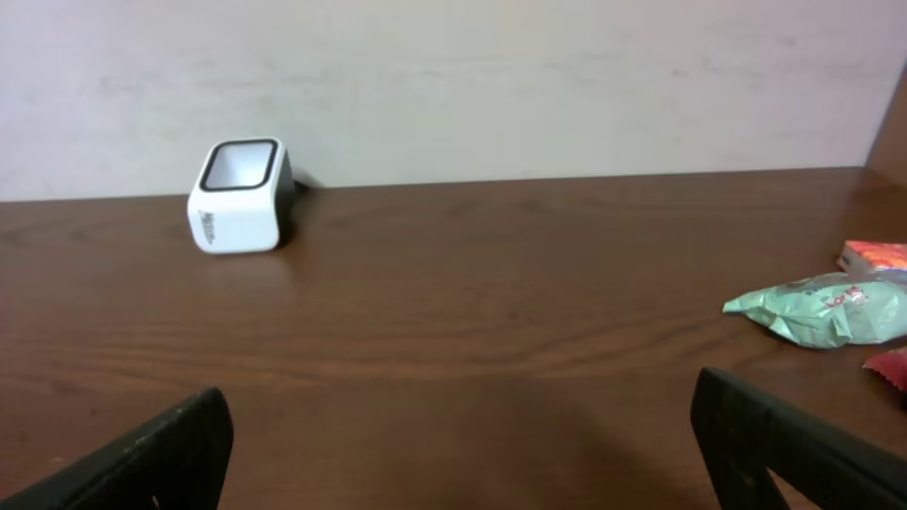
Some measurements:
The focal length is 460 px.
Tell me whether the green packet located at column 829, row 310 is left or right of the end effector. right
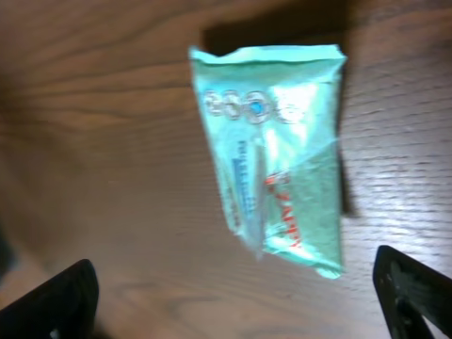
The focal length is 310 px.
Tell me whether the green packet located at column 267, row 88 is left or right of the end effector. right
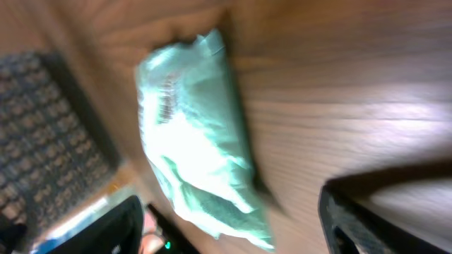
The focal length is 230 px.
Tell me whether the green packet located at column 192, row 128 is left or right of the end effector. left
